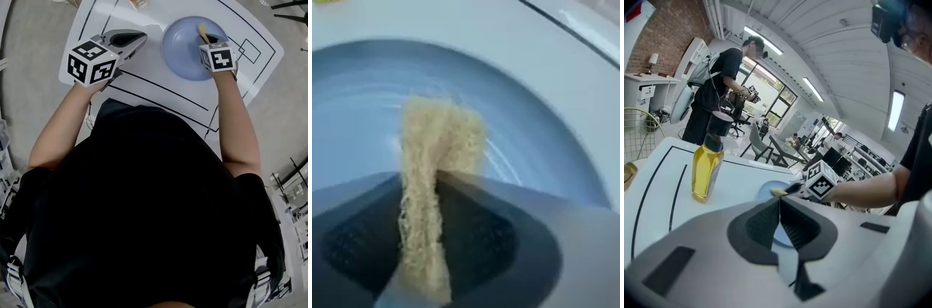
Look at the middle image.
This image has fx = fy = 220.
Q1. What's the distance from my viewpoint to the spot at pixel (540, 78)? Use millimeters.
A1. 160 millimeters

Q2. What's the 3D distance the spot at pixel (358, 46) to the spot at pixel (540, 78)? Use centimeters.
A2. 13.6 centimeters

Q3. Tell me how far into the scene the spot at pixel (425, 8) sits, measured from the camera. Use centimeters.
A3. 17.8 centimeters

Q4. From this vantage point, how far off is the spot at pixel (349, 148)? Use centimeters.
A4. 13.5 centimeters

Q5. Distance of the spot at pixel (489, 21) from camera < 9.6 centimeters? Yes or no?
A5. No

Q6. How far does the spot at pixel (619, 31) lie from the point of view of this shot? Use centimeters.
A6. 17.7 centimeters

